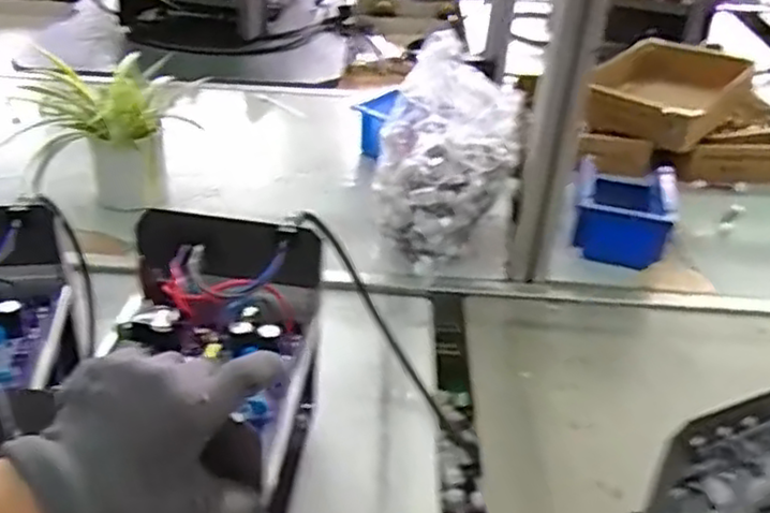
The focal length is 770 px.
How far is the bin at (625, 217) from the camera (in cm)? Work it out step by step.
Edge pixels: (573, 245), (674, 169)
True size ≈ 15.2 cm
Apparent size = √((674 − 573)² + (245 − 169)²) = 126 px
Depth = focal length × true size ÷ apparent size = 770 × 15.2 ÷ 126 = 92.9 cm
